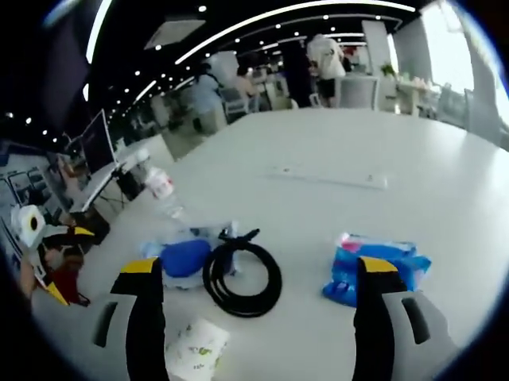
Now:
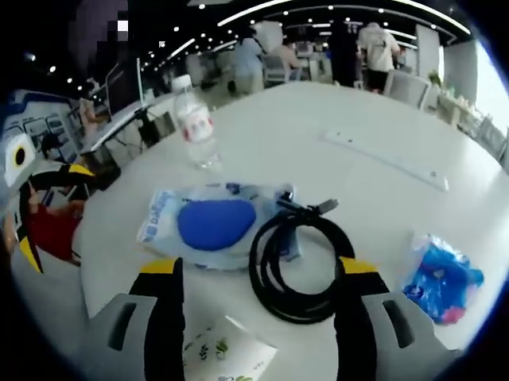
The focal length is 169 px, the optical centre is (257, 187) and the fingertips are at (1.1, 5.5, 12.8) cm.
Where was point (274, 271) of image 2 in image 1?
[221, 283]
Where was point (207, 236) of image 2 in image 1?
[181, 267]
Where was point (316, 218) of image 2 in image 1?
[246, 244]
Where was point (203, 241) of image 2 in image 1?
[179, 271]
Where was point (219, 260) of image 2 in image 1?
[190, 282]
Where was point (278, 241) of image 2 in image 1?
[223, 263]
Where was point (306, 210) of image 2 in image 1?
[236, 240]
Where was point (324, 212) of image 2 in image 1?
[250, 238]
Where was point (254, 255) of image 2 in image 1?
[208, 275]
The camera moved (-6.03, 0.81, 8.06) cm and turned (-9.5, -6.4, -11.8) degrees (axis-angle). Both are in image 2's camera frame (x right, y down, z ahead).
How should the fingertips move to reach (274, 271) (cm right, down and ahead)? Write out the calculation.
Match in image 1: (221, 283)
Lens distortion: too large to triangulate
Estimated depth ≈ 13.3 cm
Right of the camera ≈ 1.4 cm
Down from the camera ≈ 7.3 cm
From the fingertips = (right, down, depth) - fingertips = (1.4, 7.3, 13.3) - (1.1, 5.5, 12.8) = (0.3, 1.8, 0.5) cm
Would closing now pinch that exact spot? maybe
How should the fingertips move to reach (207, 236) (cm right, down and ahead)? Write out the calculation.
Match in image 1: (181, 267)
Lens distortion: too large to triangulate
Estimated depth ≈ 18.4 cm
Right of the camera ≈ -5.8 cm
Down from the camera ≈ 5.7 cm
From the fingertips = (right, down, depth) - fingertips = (-5.8, 5.7, 18.4) - (1.1, 5.5, 12.8) = (-6.9, 0.2, 5.6) cm
Would closing now pinch that exact spot? no
